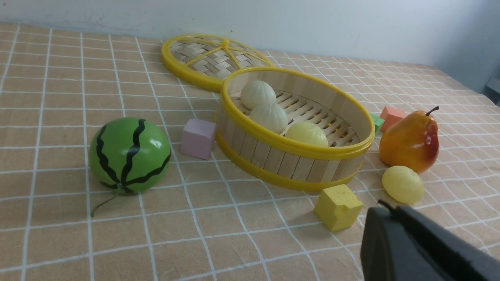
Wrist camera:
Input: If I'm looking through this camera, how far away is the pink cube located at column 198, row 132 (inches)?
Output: Roughly 16.6 inches
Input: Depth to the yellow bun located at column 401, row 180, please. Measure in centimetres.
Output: Roughly 45.2 centimetres
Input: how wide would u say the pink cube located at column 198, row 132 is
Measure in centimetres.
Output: Roughly 3.9 centimetres
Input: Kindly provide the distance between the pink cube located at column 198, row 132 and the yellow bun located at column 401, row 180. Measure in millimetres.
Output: Roughly 264 millimetres
